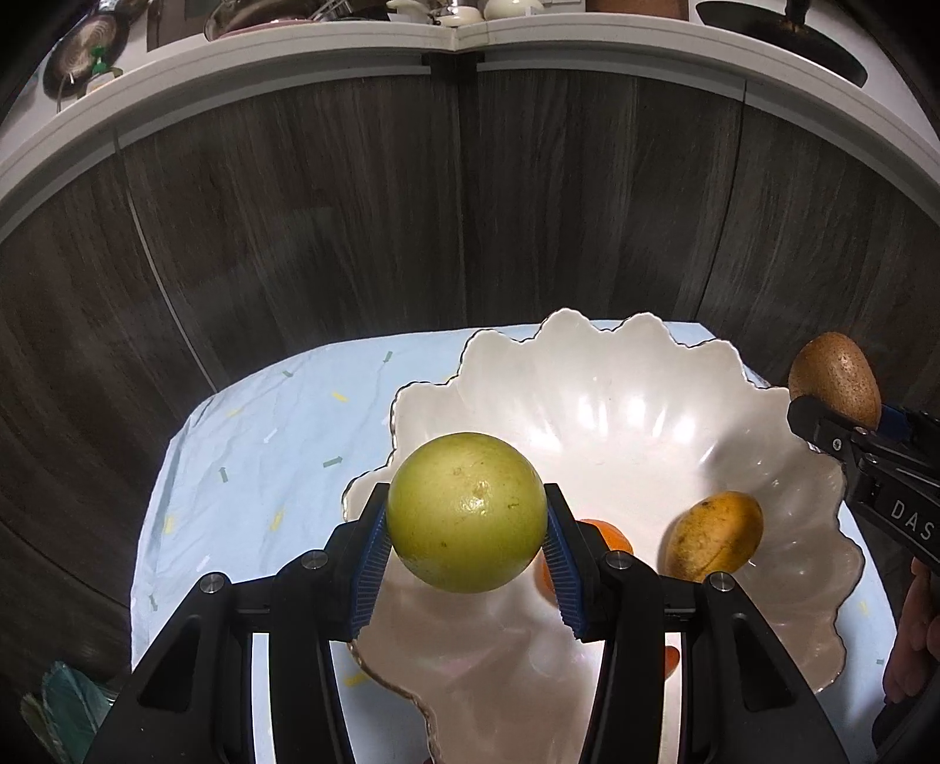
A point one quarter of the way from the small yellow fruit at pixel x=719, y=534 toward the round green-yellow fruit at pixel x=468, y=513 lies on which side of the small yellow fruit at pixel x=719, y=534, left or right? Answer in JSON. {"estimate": "left"}
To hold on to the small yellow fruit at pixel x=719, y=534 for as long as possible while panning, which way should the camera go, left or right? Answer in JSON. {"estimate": "right"}
